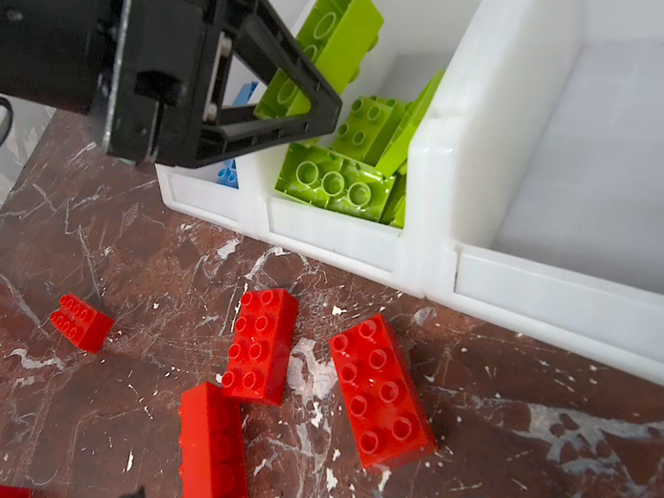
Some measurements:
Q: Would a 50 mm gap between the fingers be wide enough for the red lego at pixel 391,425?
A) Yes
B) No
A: A
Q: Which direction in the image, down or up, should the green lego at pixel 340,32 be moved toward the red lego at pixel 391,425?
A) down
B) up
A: A
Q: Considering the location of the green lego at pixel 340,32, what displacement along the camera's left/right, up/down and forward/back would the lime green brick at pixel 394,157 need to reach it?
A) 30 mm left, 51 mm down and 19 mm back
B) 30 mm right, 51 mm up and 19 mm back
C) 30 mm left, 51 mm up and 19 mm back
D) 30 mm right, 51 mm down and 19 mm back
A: C
